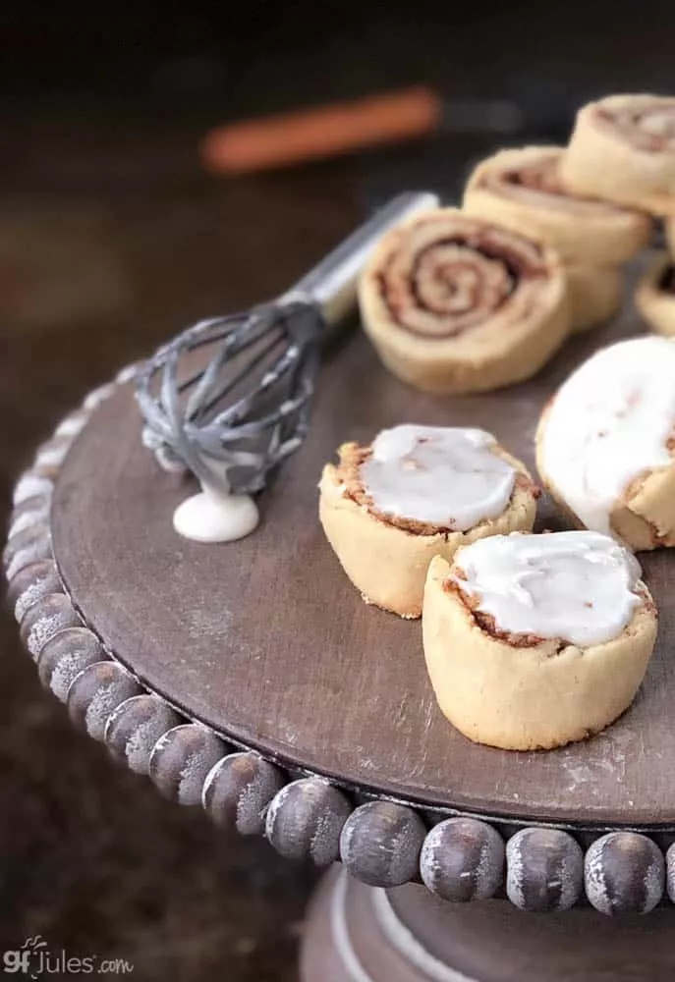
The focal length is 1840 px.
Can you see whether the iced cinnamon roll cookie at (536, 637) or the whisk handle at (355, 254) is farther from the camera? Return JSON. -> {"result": "whisk handle"}
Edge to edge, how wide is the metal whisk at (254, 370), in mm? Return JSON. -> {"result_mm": 44}
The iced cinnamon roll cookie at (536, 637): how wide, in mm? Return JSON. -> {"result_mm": 54}
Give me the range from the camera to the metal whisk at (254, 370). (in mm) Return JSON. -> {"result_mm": 577}
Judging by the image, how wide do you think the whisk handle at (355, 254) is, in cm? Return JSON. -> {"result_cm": 1.0}
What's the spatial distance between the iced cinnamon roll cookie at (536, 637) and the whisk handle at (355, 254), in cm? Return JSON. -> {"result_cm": 21.1}
